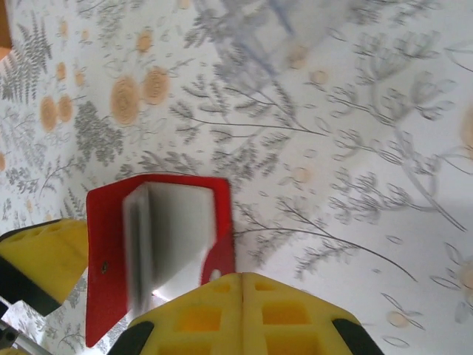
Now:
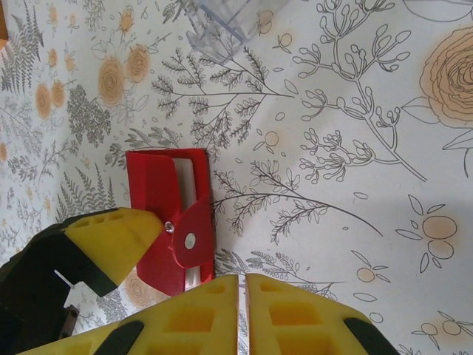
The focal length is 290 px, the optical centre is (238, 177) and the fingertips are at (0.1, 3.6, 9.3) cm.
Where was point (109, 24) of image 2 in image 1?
[126, 43]
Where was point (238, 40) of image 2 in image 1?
[267, 73]
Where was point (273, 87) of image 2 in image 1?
[304, 123]
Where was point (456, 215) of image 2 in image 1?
out of view
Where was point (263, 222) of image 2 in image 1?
[287, 258]
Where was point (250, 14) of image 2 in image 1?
[282, 48]
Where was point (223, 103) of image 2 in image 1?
[248, 135]
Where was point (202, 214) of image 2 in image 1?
[224, 247]
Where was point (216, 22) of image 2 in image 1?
[245, 53]
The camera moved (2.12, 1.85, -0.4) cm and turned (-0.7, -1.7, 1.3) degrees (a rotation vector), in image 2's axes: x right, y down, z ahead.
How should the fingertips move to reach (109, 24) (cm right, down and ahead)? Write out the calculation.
Match in image 1: (126, 43)
Lens distortion: small
With the camera's turn undone = (126, 43) rotated by (0.7, 1.7, -1.3) degrees = (132, 43)
Disparity in x = 132 - 109 = 23 px
Pixels from centre = 132 - 238 = -106 px
Depth = (focal length * move right - pixels from centre * move ahead) / disparity = (290 * 2.12 - (-106) * (-0.4)) / 23 = (614.8 - 42.4) / 23 = 572.4 / 23 = 24.9 cm
Right of the camera ≈ -11.2 cm
Down from the camera ≈ -13.3 cm
Offset = (right, down, depth) - fingertips = (-11.2, -13.3, 24.9) - (0.1, 3.6, 9.3) = (-11.3, -16.9, 15.6) cm
Between the fingers? no
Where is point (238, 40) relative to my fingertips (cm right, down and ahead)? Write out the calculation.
Match in image 1: (267, 73)
Lens distortion: small
With the camera's turn undone = (267, 73) rotated by (0.7, 1.7, -1.3) degrees = (273, 68)
Disparity in x = 273 - 238 = 35 px
Pixels from centre = 273 - 238 = 35 px
Depth = (focal length * move right - pixels from centre * move ahead) / disparity = (290 * 2.12 - 35 * (-0.4)) / 35 = (614.8 - (-14)) / 35 = 628.8 / 35 = 18.0 cm
Right of the camera = (x - centre x) * depth / focal length = (238 - 238) * 18.0 / 290 = 0.0 cm
Down from the camera = (y - centre y) * depth / focal length = (40 - 177) * 18.0 / 290 = -8.5 cm
Offset = (right, down, depth) - fingertips = (0.0, -8.5, 18.0) - (0.1, 3.6, 9.3) = (-0.1, -12.1, 8.7) cm
Between the fingers? no
